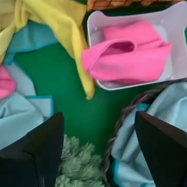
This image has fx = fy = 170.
tool tip to the blue towel seen at (182,109), distance please Around 0.226 metres.
